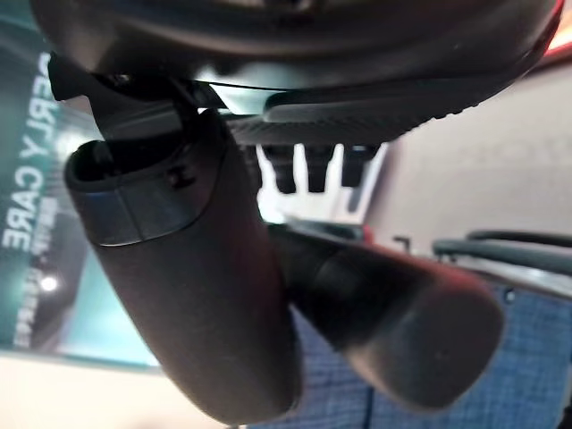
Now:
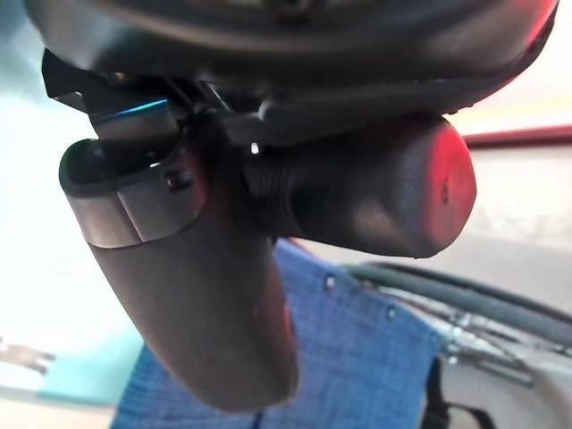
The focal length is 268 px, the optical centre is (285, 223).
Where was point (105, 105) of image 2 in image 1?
on the gripper
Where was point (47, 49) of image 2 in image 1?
on the gripper
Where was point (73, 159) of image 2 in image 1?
on the gripper
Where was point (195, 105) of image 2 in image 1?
on the gripper
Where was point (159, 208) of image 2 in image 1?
on the gripper
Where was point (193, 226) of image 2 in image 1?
on the gripper
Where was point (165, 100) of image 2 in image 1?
on the gripper
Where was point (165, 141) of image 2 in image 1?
on the gripper
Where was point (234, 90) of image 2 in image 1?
on the gripper
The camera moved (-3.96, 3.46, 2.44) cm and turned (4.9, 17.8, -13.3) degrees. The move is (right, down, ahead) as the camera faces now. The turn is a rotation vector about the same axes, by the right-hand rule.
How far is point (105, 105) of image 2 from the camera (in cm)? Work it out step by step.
Same point in image 1: it moves with the camera, so can't triangulate
Depth ≈ 5.7 cm
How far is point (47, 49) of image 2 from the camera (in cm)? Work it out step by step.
Same point in image 1: it moves with the camera, so can't triangulate
Depth ≈ 5.4 cm
